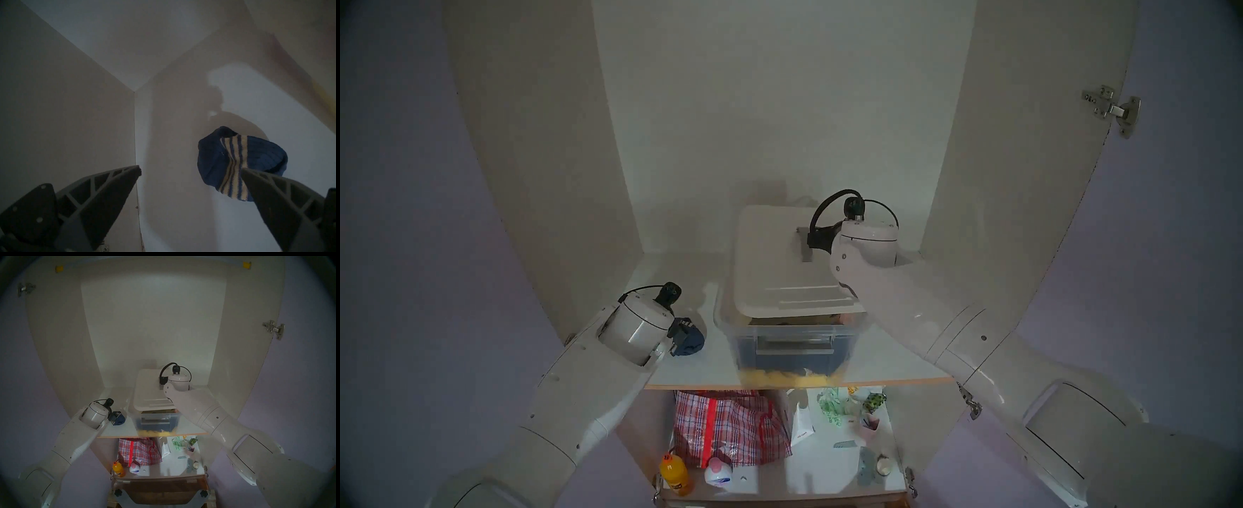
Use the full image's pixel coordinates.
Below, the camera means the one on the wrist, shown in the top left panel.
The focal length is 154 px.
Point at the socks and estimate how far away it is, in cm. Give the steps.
Location: (236, 162)
Opposite edges: (228, 196), (248, 135)
Span in pixels = √((248 − 228)² + (196 − 135)²) = 64 px
True span ≈ 8.3 cm
Depth = focal length × true span / span in pixels = 154 × 8.3 / 64 = 20.0 cm
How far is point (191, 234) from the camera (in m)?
0.235
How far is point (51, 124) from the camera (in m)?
0.240
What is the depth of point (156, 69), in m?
0.500
